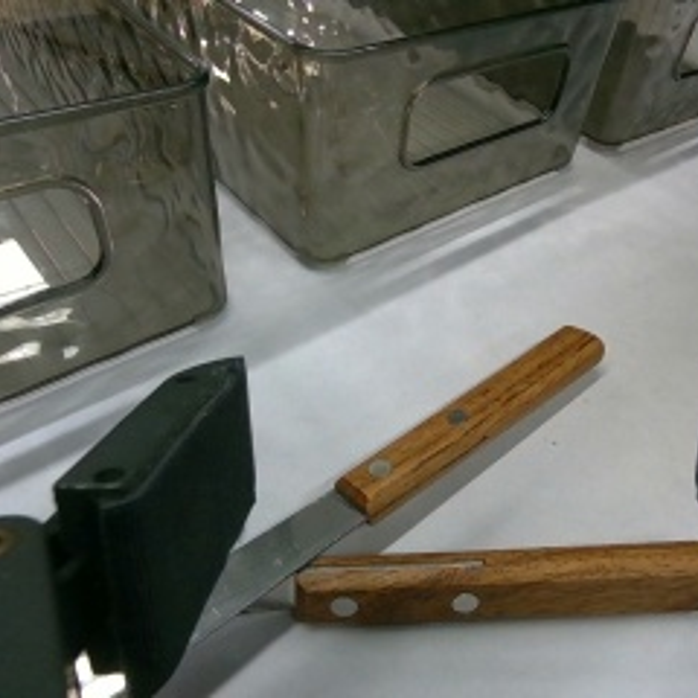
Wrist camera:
From the viewpoint of someone facing the lens, which side is the blade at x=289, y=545 on when compared to the wooden handle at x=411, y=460, left or right?
=> right
Is pulling the wooden handle to the left in the photo a way to move it away from the blade?
=> no
